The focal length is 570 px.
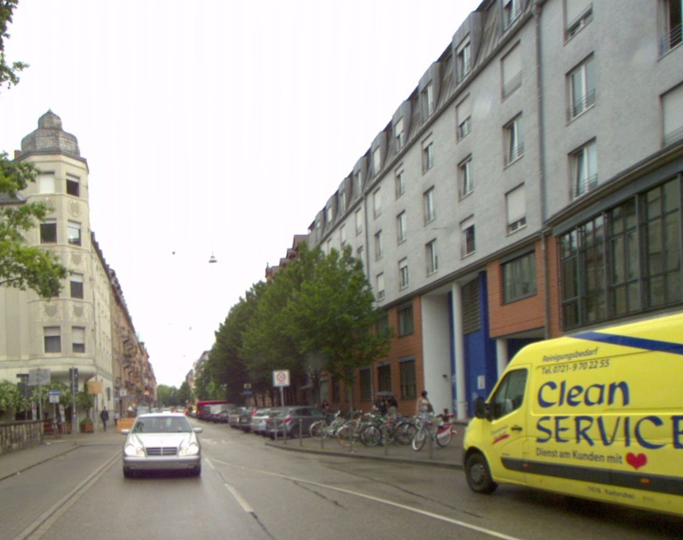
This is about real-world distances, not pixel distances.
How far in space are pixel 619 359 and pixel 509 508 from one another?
308 centimetres

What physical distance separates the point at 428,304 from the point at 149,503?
26.9 metres

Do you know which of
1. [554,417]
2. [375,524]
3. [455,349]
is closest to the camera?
[375,524]

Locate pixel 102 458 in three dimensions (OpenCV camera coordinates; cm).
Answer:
(-748, 578, 1623)

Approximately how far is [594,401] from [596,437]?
44cm

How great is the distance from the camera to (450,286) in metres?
32.4

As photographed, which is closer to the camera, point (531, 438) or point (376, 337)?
point (531, 438)

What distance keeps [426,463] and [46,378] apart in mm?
17801

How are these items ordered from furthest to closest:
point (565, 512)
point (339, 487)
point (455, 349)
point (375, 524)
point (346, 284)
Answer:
point (346, 284)
point (455, 349)
point (339, 487)
point (565, 512)
point (375, 524)

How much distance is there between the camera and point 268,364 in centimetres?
4759

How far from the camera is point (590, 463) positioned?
767cm

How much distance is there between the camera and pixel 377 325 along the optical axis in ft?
134

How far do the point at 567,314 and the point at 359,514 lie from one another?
16.0 meters

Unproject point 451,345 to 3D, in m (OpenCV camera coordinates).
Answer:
(5.73, 4.35, 34.31)

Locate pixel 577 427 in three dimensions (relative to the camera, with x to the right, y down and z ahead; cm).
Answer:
(286, 204, 797)

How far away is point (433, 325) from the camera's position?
113 feet

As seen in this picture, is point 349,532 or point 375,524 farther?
point 375,524

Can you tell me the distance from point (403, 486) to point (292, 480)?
2379 millimetres

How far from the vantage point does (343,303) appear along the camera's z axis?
33.1 metres

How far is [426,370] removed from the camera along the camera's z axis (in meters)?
33.6

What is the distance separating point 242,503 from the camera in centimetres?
887

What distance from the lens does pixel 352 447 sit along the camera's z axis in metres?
17.2
